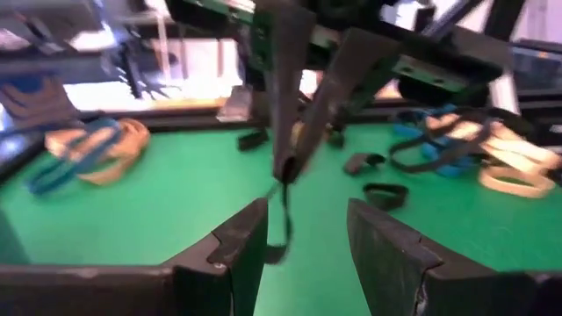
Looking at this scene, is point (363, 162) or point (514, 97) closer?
point (363, 162)

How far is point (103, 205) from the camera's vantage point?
33.8 cm

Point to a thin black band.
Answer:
[283,211]

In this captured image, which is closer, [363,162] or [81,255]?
[81,255]

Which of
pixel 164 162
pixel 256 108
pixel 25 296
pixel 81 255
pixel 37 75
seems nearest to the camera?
pixel 25 296

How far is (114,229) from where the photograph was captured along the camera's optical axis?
30.5 cm

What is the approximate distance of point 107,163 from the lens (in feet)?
1.329

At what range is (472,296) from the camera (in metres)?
0.046

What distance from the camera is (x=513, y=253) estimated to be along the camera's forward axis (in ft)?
0.854

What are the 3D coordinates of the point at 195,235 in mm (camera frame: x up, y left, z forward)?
(-78, 91, 294)

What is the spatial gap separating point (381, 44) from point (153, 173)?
350 millimetres

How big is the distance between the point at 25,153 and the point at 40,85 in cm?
260.7

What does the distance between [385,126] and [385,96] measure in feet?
0.347

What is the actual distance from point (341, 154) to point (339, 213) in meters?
0.123

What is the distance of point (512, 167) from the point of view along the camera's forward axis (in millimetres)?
330

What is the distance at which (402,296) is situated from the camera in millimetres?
68

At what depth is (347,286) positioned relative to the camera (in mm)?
239

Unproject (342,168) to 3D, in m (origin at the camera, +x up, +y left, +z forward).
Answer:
(-0.011, -0.078, 0.381)
